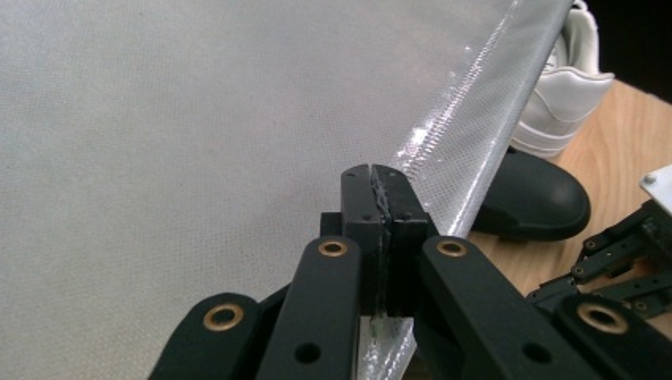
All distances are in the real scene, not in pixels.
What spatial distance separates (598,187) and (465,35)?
0.298m

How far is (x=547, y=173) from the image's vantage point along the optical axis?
0.310 m

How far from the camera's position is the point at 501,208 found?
291 millimetres

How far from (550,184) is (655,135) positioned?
233 mm

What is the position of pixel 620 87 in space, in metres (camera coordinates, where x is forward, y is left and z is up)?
(0.451, -0.376, 0.136)

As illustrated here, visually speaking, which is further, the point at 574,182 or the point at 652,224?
the point at 574,182

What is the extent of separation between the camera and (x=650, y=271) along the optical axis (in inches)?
9.52

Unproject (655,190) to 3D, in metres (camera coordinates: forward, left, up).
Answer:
(0.198, -0.185, 0.000)

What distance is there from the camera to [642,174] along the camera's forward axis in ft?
1.249

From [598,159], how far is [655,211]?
0.179m

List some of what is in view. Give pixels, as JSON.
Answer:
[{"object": "grey shelf", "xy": [198, 143]}]

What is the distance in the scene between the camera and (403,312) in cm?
8.4

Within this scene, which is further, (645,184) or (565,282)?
(565,282)

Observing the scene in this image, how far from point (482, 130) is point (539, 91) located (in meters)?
0.256

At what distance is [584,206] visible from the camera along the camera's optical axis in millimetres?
295

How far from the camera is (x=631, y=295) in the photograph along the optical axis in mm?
229

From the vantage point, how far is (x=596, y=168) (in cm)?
38.0

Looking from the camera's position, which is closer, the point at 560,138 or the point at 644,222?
the point at 644,222
